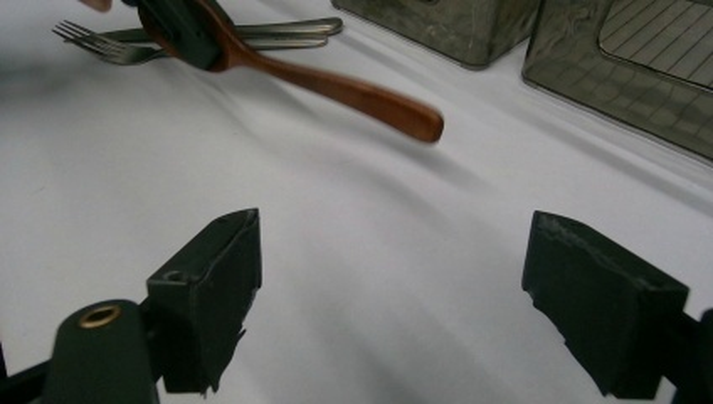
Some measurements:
[request] I need to know which is nearer the camera, point column 22, row 125 or the fork at column 91, row 41.
[reply] point column 22, row 125
[request] Depth comparison between point column 708, row 243 and point column 629, row 308: which is farther?
[reply] point column 708, row 243
[request] How far from the camera would you say point column 654, row 224 is?
[reply] roughly 5.8 inches
[request] Calculate the distance from point column 654, row 224 to the fork at column 91, row 41.
[reply] roughly 15.4 inches
[request] Between point column 288, row 315 and point column 22, row 125, how far is it?
[reply] roughly 9.2 inches
[request] Checking: how far is point column 629, row 308 from point column 708, row 243?
[reply] roughly 4.7 inches
[request] Judging by depth only, is point column 56, row 243 nearer to the viewer than point column 288, row 315? Write 1 for yes and 0 for no.
[reply] 0
